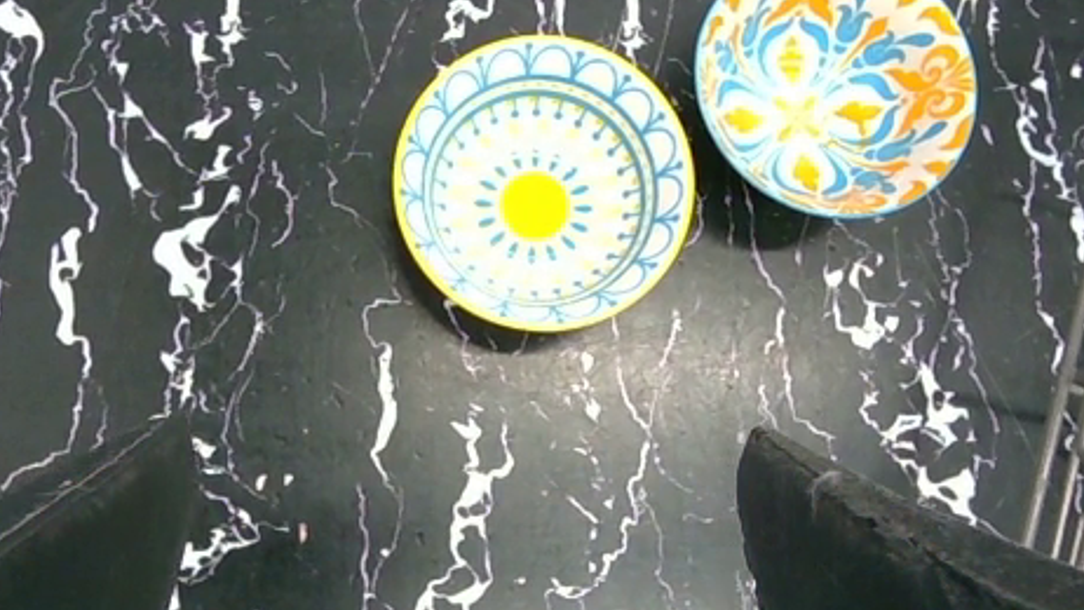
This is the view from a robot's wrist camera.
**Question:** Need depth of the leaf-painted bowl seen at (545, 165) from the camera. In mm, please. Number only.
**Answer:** 417

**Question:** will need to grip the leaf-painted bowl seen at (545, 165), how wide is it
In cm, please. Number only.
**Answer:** 12.2

